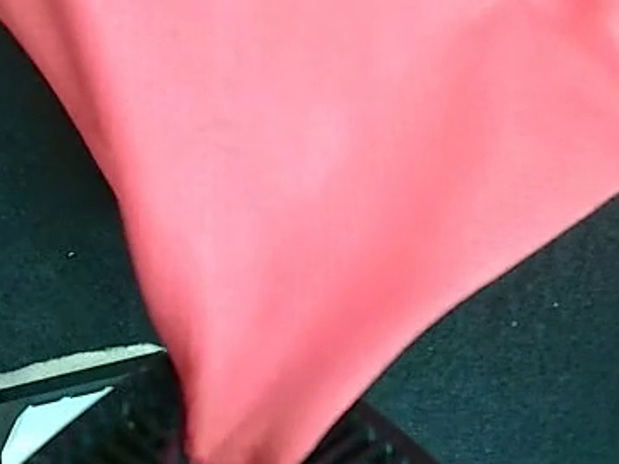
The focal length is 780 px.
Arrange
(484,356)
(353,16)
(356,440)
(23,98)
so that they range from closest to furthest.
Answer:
(356,440)
(353,16)
(23,98)
(484,356)

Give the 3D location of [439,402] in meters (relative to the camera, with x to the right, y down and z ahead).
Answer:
(0.041, 0.054, 0.250)

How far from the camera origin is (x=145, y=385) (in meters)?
0.114

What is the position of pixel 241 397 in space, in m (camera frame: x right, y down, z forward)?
(-0.010, 0.024, 0.112)

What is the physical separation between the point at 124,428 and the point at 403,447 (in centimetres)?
3.7

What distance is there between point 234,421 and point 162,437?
1.1 centimetres

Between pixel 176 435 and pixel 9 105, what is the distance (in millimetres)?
123

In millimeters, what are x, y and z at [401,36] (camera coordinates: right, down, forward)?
(17, -37, 150)

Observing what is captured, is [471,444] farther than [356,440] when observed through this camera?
Yes

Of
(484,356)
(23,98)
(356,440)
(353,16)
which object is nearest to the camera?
(356,440)

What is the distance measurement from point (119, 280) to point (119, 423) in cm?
12.8

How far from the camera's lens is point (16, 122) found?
0.200 metres

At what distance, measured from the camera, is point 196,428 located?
0.109 m

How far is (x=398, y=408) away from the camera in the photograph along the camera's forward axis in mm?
251

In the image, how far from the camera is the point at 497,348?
9.22 inches

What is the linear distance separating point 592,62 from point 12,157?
144mm

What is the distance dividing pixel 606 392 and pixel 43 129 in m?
0.181

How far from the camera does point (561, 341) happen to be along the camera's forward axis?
9.11 inches

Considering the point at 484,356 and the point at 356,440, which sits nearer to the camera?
the point at 356,440

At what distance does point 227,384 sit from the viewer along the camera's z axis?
11.2cm

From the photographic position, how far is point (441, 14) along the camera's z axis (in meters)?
0.151

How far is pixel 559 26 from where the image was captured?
155mm

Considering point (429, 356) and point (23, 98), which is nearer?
point (23, 98)
